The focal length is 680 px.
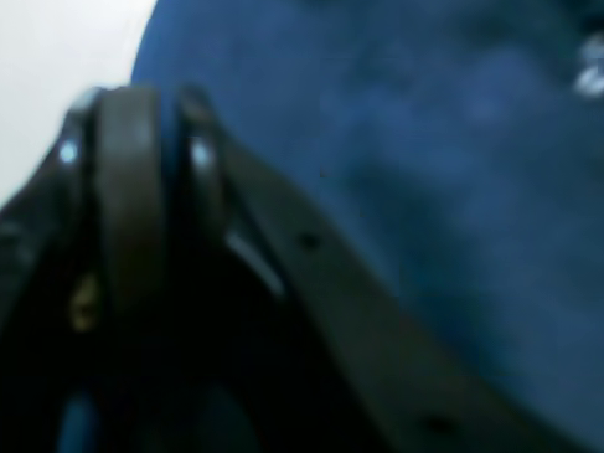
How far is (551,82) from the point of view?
0.524 ft

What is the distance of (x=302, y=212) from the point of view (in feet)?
0.299

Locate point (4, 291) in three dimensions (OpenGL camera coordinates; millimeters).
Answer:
(-33, -7, -71)

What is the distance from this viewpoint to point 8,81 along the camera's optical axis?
149mm

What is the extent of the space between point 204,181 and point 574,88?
3.89 inches

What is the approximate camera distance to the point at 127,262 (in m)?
0.096

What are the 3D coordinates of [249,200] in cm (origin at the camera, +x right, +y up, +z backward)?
(-0.7, 0.4, -9.1)

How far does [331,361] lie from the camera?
0.068 metres

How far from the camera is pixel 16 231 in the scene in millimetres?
82

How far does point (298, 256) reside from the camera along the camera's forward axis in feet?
0.269

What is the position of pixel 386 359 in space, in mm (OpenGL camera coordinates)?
(7, -13, -69)

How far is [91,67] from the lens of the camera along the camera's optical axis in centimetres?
15.0

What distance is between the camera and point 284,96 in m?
0.143
